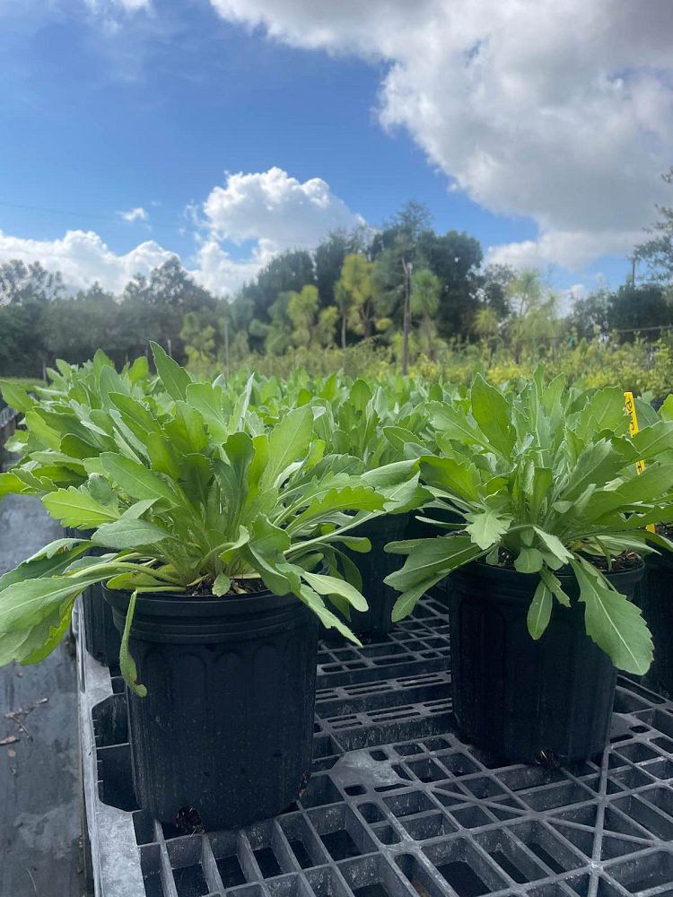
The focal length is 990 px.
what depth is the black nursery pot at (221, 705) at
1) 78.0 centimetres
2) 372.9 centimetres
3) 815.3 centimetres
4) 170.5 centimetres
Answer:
1) 78.0 centimetres
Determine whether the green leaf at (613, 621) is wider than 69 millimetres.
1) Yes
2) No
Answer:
2) No
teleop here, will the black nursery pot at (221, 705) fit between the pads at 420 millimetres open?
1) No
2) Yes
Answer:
2) Yes
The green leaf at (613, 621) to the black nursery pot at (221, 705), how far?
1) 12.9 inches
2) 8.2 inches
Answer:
1) 12.9 inches
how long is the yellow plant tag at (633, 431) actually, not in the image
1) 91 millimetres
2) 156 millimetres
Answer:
2) 156 millimetres
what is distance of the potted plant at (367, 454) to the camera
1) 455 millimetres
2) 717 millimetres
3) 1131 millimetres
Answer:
3) 1131 millimetres
